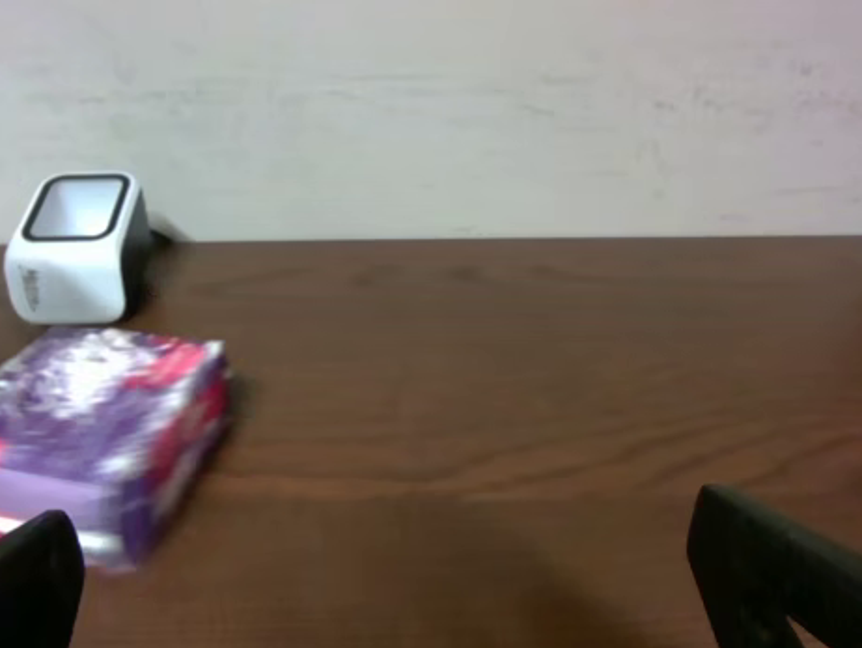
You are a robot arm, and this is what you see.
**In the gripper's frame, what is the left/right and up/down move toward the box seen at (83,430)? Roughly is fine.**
In the end effector's frame, pointing the fingers straight at the box seen at (83,430) calls for a shift of 134 mm to the left and 85 mm down.

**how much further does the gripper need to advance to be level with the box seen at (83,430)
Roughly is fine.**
Close to 162 mm.

